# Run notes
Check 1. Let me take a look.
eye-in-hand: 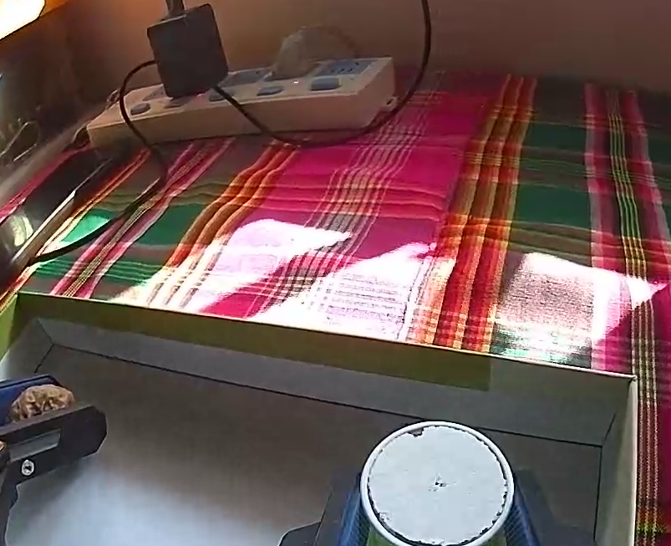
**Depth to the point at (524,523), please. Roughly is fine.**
about 0.09 m

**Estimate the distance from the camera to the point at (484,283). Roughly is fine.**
about 0.20 m

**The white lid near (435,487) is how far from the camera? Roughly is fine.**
about 0.10 m

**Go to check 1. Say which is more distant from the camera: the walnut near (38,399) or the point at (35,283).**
the point at (35,283)

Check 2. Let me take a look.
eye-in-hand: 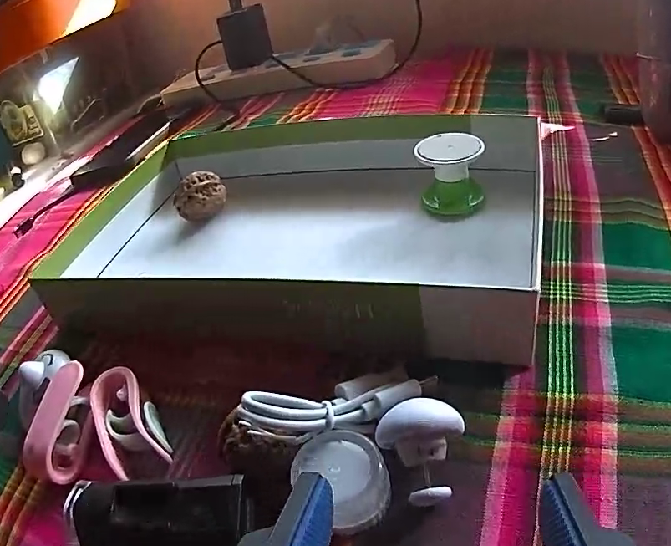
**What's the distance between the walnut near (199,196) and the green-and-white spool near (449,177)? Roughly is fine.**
about 0.14 m

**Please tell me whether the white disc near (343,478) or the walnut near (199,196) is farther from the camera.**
the walnut

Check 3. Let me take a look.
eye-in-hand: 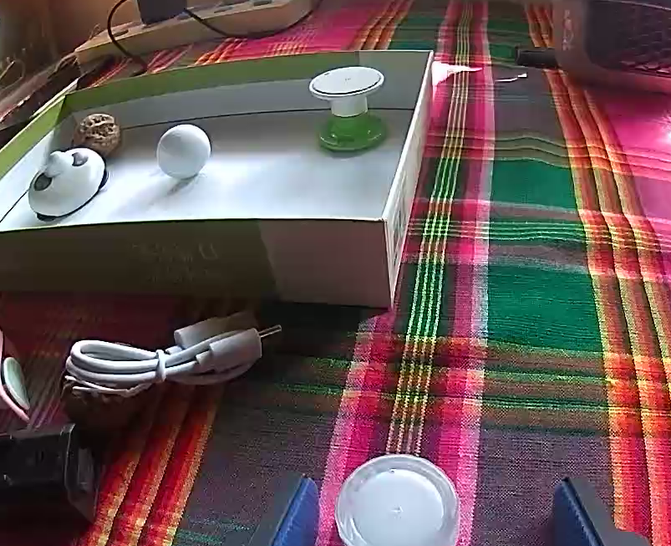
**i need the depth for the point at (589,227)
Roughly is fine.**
about 0.18 m

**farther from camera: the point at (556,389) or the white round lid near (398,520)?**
the point at (556,389)

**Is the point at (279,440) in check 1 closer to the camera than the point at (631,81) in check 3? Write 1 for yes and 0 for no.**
1

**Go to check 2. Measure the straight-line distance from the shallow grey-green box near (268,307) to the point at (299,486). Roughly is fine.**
about 0.09 m

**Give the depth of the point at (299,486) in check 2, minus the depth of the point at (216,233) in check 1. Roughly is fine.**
-0.15 m

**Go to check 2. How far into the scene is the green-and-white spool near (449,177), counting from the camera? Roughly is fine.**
about 0.25 m

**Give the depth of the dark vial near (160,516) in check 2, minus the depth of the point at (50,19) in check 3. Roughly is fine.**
-0.45 m

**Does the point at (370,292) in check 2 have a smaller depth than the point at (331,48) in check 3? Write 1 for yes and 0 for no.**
1

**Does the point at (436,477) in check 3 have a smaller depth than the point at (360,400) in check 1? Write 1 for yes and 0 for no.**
1

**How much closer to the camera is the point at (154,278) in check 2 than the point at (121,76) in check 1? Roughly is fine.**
0.32 m

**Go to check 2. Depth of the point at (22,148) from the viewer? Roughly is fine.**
about 0.61 m

